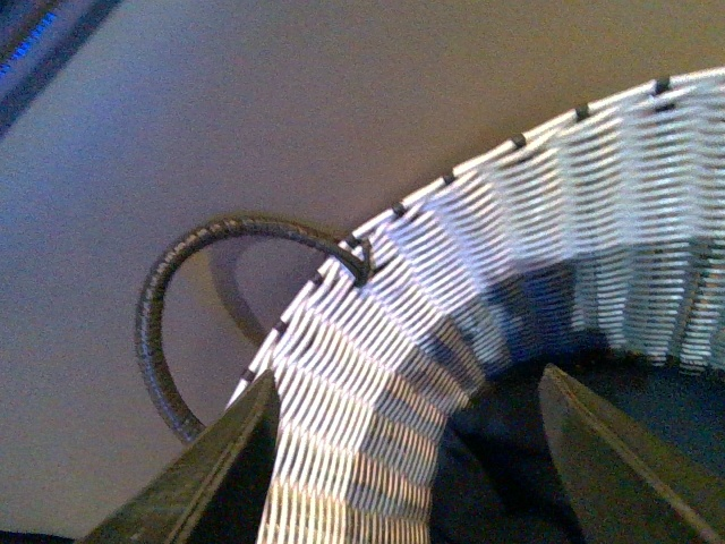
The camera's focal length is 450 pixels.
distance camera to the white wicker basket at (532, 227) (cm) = 27.2
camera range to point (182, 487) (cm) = 6.7
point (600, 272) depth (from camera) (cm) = 30.0
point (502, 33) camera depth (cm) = 23.0
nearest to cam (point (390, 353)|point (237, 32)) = point (237, 32)
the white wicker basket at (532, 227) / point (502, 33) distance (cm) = 10.8
